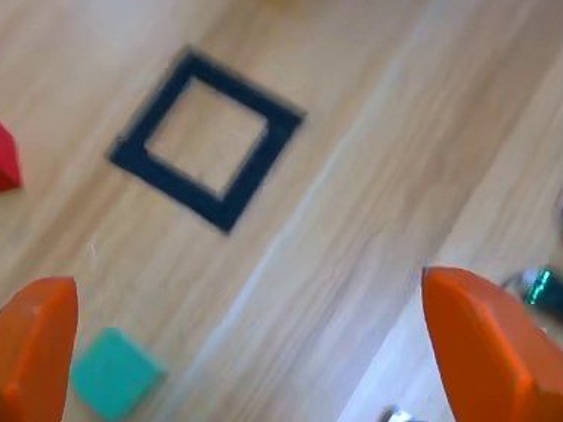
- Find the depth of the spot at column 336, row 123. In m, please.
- 0.409 m
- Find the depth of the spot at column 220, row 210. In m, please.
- 0.386 m
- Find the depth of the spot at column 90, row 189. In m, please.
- 0.387 m
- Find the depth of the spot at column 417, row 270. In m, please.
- 0.379 m
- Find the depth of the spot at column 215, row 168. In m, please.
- 0.395 m
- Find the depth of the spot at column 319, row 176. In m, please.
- 0.396 m
